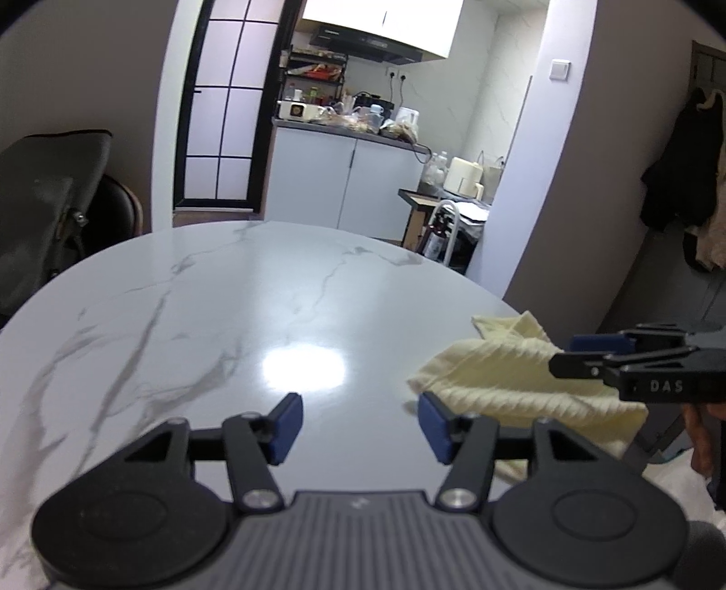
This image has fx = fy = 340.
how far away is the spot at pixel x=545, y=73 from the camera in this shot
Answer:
It's 0.83 m away.
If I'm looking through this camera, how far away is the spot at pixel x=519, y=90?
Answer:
Roughly 1.82 m.
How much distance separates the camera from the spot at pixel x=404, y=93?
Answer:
Approximately 2.10 m.
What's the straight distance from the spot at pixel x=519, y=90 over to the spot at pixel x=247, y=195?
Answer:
approx 2.21 m
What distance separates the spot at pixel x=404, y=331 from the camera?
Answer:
The depth is 0.30 m.
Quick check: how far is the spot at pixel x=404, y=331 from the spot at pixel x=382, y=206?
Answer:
roughly 1.99 m
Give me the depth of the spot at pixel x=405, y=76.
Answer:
Around 2.02 m.
